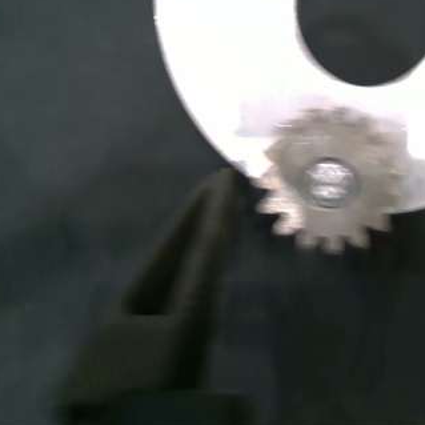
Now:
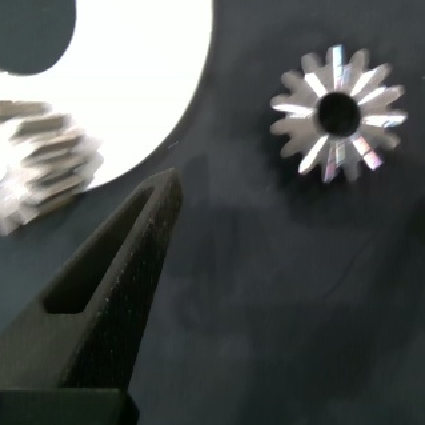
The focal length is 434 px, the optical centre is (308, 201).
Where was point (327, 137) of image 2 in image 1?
out of view
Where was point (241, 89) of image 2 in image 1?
out of view
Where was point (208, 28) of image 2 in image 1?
out of view
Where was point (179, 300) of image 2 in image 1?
[409, 344]
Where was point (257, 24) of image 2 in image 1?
out of view
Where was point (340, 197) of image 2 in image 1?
out of view
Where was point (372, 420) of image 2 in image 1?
out of view
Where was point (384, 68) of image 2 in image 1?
out of view
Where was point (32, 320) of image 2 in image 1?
on the gripper
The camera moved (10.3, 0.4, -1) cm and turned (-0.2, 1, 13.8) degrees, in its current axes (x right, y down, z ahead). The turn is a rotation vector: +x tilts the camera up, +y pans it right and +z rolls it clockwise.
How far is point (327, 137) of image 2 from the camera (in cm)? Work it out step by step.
In image 1: out of view, so can't triangulate
Depth ≈ 13.8 cm
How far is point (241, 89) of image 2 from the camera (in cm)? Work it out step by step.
In image 1: out of view, so can't triangulate
Depth ≈ 15.8 cm
